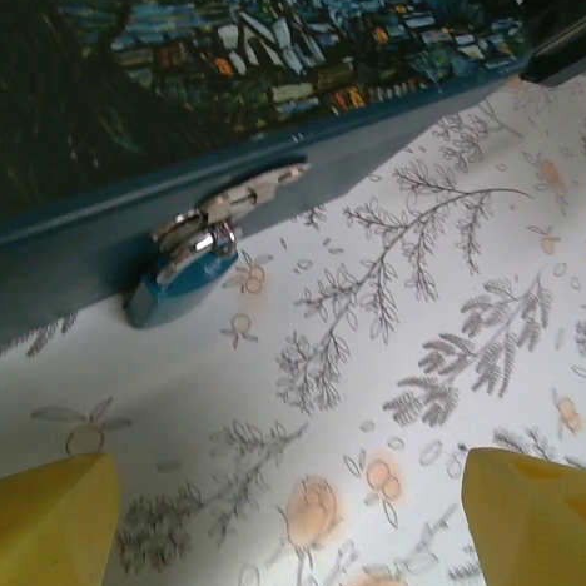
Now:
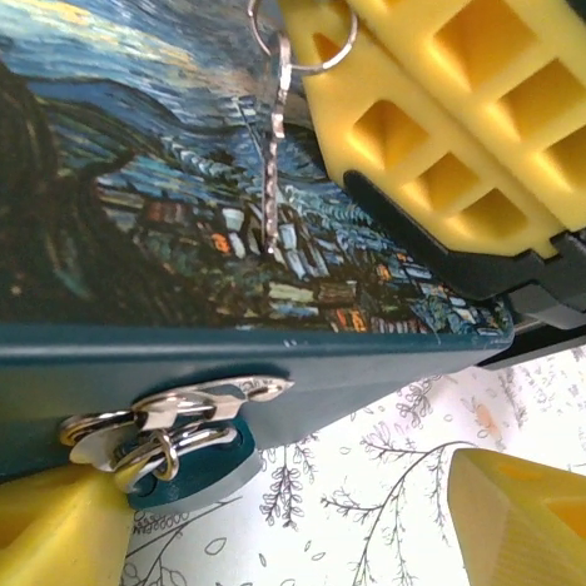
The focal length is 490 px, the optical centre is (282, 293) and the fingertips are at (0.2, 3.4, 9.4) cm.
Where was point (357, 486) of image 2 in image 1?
[383, 207]
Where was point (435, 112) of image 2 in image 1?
out of view
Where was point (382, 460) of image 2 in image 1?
[415, 191]
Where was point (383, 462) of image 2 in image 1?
[416, 193]
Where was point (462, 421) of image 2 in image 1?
[519, 172]
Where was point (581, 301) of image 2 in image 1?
out of view
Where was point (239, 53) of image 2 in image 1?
out of view
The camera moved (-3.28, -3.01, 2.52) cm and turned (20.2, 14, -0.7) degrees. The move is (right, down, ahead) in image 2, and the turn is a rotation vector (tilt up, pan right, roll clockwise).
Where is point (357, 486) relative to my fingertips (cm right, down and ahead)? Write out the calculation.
Same point in image 1: (383, 207)
Lens distortion: small
Corrected for the turn = (383, 207) rotated by (-20.2, -14, 0.7) degrees = (261, 383)
Parallax in y = 383 - 486 = -103 px
Pixels from centre = 383 - 293 = 90 px
Depth = (focal length × move down - pixels from centre × move ahead) / parallax = (490 × (-3.01) - 90 × 2.52) / (-103) = (-1474.9 - 226.8) / (-103) = -1701.7 / (-103) = 16.5 cm
Right of the camera = (x - centre x) × depth / focal length = (357 - 282) × 16.5 / 490 = 2.5 cm
Down from the camera = (y - centre y) × depth / focal length = (486 - 293) × 16.5 / 490 = 6.5 cm
Offset = (right, down, depth) - fingertips = (2.5, 6.5, 16.5) - (0.2, 3.4, 9.4) = (2.3, 3.1, 7.1) cm
Is that point where the fingertips would close? no
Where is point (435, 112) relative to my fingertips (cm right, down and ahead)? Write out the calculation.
Same point in image 1: out of view, so can't triangulate
Estimated depth ≈ 7.4 cm
Right of the camera = (x - centre x) × depth / focal length = (435 - 282) × 7.4 / 490 = 2.3 cm
Down from the camera = (y - centre y) × depth / focal length = (112 - 293) × 7.4 / 490 = -2.7 cm
Offset = (right, down, depth) - fingertips = (2.3, -2.7, 7.4) - (0.2, 3.4, 9.4) = (2.1, -6.1, -2.0) cm
Is that point where the fingertips would close? no
